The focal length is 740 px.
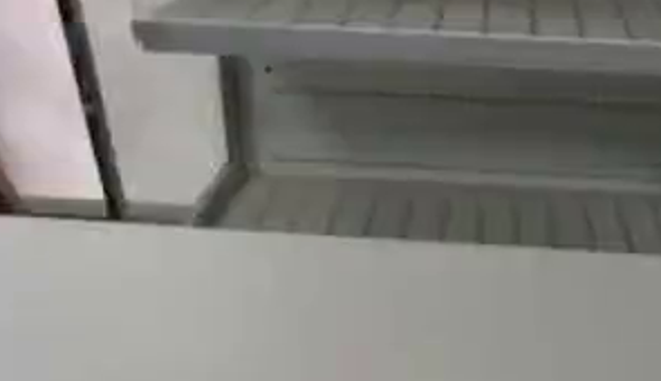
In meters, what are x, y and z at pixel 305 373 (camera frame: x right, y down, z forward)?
(-0.009, 0.067, 0.274)

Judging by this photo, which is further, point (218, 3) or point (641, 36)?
point (218, 3)

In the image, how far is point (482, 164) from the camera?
127.6cm

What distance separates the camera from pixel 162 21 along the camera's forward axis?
94.3 cm

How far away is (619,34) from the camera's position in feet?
2.805

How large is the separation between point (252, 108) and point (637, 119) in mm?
657

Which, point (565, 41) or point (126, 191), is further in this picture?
point (126, 191)

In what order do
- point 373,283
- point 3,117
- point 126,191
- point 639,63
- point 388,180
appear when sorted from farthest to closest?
point 3,117
point 388,180
point 126,191
point 639,63
point 373,283

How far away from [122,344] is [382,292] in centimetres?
10.5

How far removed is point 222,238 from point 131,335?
2.98 inches

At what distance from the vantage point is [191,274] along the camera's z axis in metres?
0.339

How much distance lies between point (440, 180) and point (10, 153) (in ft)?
3.463

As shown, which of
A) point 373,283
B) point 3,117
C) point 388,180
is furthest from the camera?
point 3,117

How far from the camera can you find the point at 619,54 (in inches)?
32.93

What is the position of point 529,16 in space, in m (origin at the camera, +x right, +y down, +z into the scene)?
(0.250, -0.216, 0.926)

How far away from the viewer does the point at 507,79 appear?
3.959 ft

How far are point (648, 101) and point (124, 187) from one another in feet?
2.634

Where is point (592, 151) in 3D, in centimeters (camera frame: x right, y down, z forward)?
(44.5, -6.8, 122.2)

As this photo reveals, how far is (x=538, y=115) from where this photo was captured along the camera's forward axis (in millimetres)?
1219

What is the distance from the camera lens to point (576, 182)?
125.0 cm

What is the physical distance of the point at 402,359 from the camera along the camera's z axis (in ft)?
0.906

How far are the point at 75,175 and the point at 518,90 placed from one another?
1083mm
